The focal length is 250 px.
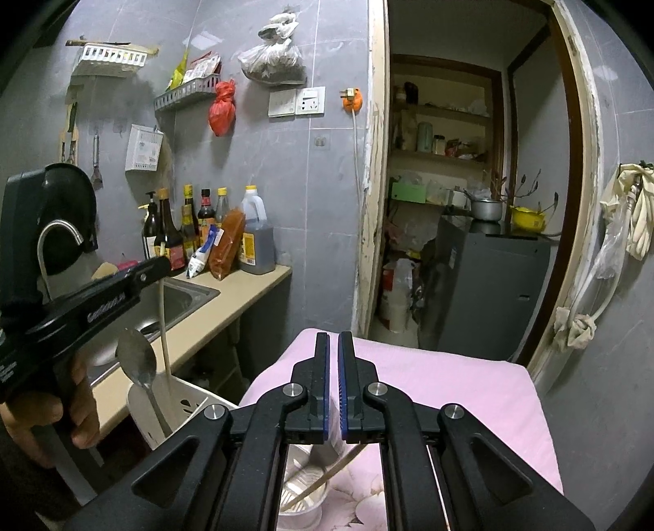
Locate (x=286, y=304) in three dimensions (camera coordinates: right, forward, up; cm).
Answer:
(-14.2, 84.1, -9.6)

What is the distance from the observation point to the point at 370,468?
225 millimetres

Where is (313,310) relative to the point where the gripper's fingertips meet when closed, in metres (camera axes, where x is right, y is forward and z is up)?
(-0.051, 0.693, -0.078)

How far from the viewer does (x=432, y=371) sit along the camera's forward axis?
0.37 m

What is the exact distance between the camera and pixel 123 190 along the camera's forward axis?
603 millimetres

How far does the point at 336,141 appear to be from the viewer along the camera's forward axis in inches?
24.10

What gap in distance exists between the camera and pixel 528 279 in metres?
0.90

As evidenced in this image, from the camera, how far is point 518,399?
29.6cm

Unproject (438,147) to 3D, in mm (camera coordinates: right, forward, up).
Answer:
(828, 1589, 965)

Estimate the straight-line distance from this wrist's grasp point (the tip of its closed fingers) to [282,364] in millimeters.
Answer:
287

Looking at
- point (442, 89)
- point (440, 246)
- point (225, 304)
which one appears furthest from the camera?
point (442, 89)

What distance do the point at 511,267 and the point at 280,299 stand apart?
985 millimetres

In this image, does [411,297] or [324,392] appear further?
[411,297]

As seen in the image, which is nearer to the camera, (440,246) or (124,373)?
(124,373)

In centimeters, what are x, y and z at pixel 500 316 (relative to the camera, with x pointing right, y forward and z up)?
(82.1, 99.4, -19.5)

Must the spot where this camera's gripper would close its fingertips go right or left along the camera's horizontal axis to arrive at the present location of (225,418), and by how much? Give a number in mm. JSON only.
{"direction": "left", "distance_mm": 31}

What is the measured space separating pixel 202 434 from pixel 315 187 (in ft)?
2.26

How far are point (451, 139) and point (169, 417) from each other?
6.962 ft

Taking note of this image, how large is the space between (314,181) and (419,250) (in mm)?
1344

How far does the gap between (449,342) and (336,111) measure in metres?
1.10

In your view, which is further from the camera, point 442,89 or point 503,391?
point 442,89

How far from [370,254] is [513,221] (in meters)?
0.89

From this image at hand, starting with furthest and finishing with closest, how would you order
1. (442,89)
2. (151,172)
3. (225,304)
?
(442,89)
(151,172)
(225,304)

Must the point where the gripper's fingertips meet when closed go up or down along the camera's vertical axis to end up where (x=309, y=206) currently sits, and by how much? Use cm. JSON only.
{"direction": "up", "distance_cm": 23.4}

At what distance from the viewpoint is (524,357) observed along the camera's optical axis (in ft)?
2.46

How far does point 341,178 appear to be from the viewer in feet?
2.13

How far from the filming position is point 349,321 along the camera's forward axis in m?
0.80
